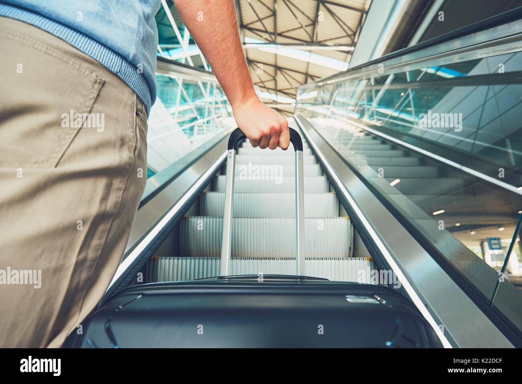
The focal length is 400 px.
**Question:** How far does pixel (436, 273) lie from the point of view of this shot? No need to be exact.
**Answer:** Depth: 110 cm.

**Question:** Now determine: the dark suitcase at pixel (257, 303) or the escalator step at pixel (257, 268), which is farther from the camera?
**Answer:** The escalator step is the more distant one.

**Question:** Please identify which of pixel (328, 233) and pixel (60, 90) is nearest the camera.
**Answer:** Closer: pixel (60, 90)

